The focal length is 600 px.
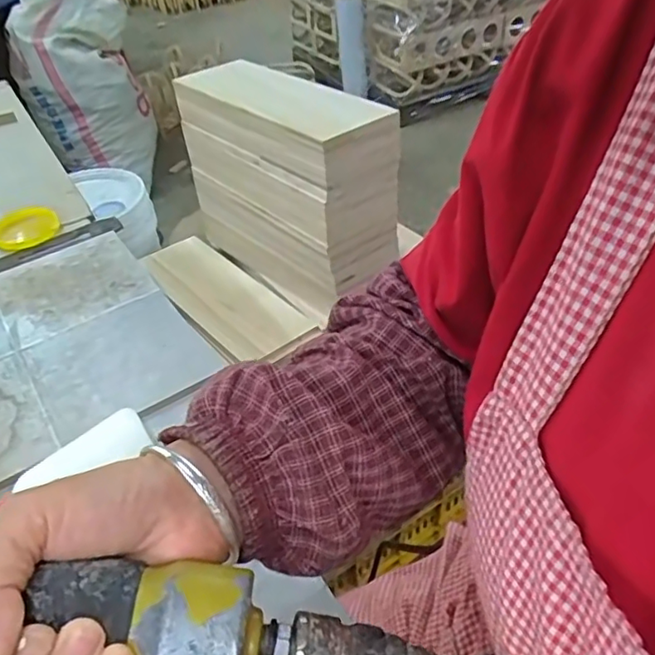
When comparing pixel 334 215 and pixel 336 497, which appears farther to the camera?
pixel 334 215

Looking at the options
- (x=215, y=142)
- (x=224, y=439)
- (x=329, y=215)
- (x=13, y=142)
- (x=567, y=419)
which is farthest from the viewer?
(x=13, y=142)

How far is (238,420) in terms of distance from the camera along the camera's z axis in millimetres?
271

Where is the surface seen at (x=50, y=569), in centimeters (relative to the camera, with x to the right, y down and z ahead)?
(-10.1, 8.8, 21.6)

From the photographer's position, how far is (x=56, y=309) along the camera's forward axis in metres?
0.618

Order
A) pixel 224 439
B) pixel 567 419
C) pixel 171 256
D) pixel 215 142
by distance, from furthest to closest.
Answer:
pixel 171 256 > pixel 215 142 > pixel 224 439 > pixel 567 419

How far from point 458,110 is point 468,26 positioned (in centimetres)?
32.3

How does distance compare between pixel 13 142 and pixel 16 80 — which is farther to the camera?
pixel 16 80

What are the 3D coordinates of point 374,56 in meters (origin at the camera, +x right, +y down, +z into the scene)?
(0.196, -1.131, 2.533)

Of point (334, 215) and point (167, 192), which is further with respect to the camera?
point (167, 192)

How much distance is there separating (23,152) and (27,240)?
38.0 cm

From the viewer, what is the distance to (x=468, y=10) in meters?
2.396

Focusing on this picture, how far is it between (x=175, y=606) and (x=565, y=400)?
0.505ft

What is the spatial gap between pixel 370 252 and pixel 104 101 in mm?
1654

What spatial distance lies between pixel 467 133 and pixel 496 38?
39.0cm

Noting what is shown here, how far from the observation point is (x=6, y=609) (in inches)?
7.73

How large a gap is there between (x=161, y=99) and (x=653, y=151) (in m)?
2.775

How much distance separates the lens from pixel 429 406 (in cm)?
32.8

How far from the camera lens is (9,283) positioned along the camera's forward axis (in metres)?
0.661

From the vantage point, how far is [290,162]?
2.030ft

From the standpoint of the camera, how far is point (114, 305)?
61.4 centimetres

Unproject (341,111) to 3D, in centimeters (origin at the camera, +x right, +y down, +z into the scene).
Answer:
(1.3, -21.0, 58.8)

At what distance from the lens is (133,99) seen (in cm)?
214.2
